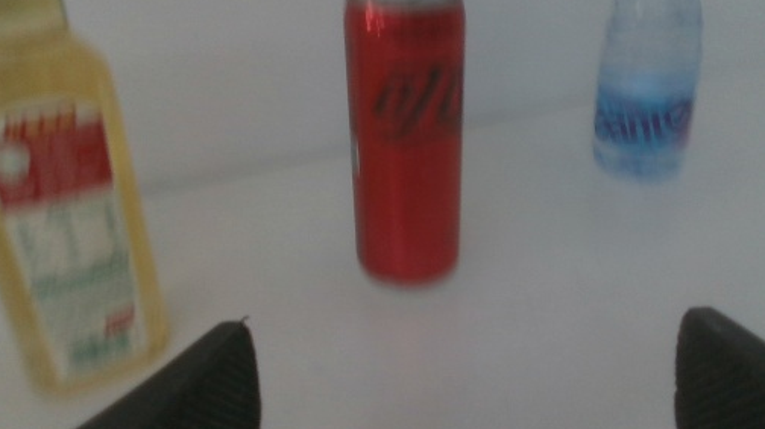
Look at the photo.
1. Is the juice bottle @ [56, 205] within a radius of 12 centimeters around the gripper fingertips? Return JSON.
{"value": false}
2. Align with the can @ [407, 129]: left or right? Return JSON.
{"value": "left"}
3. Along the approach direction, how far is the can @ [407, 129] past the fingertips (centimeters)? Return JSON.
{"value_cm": 20.7}
